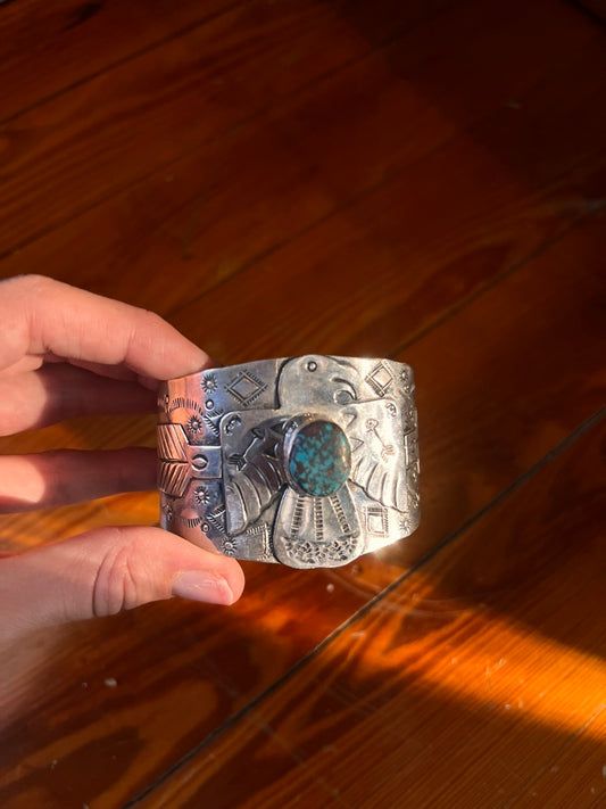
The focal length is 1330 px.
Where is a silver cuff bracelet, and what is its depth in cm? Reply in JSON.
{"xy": [290, 457], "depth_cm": 30.9}
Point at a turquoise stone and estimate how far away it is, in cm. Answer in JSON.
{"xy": [320, 459], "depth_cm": 30.6}
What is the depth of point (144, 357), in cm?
34.5
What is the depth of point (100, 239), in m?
0.396
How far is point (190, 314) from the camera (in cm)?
39.0
